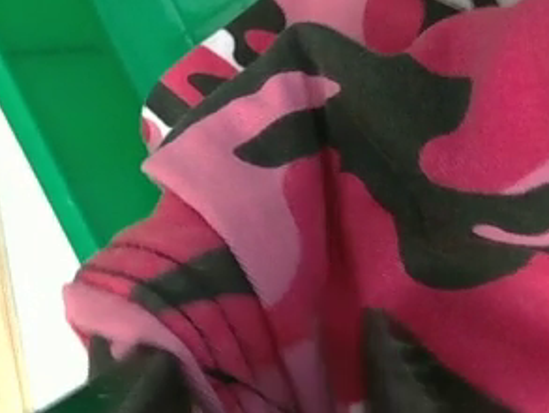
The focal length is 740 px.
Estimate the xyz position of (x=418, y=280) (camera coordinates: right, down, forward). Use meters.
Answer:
(0.030, 0.016, 0.153)

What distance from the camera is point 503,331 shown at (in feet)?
0.487

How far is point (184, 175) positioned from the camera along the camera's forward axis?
138 millimetres

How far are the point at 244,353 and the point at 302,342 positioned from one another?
0.58 inches

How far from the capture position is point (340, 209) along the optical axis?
6.00 inches

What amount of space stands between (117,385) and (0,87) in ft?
0.580

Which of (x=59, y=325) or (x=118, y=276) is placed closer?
(x=118, y=276)

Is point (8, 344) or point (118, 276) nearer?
point (118, 276)

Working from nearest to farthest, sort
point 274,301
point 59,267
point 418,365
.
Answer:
point 418,365, point 274,301, point 59,267

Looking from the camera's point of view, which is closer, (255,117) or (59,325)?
(255,117)

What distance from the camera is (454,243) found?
0.151m

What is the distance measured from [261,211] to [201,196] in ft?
0.038

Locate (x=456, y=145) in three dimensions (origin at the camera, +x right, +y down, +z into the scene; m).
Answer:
(0.036, -0.012, 0.147)

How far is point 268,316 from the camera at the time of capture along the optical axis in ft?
0.442

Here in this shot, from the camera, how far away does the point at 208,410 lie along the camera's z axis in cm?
12.3

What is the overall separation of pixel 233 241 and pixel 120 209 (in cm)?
13.5

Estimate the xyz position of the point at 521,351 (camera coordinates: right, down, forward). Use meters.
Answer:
(0.050, 0.030, 0.148)

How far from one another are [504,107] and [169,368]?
3.24 inches

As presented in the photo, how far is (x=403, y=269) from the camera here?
0.153 m

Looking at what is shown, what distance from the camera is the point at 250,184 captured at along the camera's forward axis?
0.138m

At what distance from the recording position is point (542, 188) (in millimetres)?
141

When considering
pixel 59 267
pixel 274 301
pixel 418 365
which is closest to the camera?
pixel 418 365

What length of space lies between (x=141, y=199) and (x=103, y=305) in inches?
5.91
